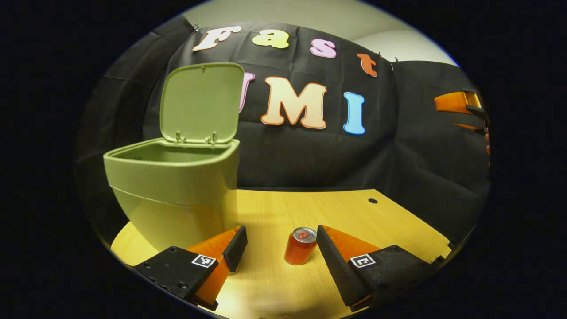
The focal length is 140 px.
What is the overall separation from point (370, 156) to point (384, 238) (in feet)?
1.949

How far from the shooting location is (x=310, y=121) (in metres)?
0.655

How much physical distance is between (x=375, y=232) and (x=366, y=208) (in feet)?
0.546

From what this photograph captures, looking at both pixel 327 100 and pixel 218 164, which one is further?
pixel 327 100

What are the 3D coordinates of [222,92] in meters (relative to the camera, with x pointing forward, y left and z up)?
(0.219, 0.118, 0.151)

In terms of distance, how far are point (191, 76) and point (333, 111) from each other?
0.657m

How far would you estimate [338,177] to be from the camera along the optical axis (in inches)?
30.47

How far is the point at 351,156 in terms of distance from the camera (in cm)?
73.4

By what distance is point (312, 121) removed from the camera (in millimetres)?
657

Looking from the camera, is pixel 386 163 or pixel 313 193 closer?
pixel 313 193

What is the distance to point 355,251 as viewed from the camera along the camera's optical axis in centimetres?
7.4

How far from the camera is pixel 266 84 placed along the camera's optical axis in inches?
22.66

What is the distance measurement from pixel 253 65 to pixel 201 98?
20.64 inches

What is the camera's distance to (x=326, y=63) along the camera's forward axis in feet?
1.941

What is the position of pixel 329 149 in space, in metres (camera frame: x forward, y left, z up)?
(0.706, -0.239, 0.070)

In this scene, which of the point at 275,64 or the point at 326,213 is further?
the point at 275,64

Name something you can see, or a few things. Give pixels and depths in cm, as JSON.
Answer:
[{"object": "pop can", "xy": [300, 246], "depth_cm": 20.2}, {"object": "raised lid", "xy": [201, 102], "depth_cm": 21.7}]

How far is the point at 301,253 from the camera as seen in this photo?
0.210 m
